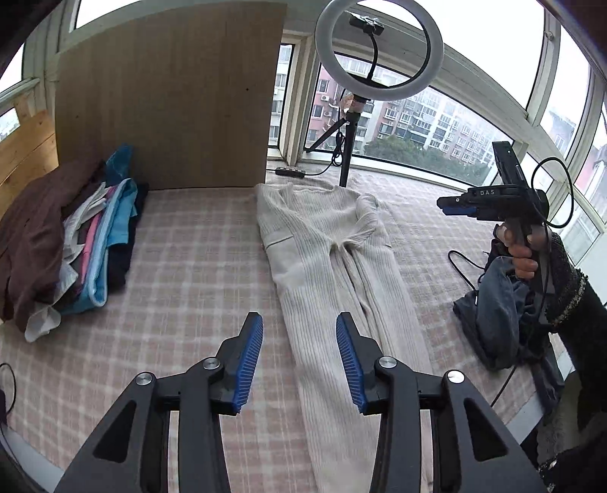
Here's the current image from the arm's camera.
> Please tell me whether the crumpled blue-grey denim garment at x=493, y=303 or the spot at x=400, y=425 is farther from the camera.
The crumpled blue-grey denim garment at x=493, y=303.
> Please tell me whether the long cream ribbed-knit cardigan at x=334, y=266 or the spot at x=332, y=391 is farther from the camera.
The long cream ribbed-knit cardigan at x=334, y=266.
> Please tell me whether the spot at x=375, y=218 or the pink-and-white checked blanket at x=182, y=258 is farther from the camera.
The spot at x=375, y=218.
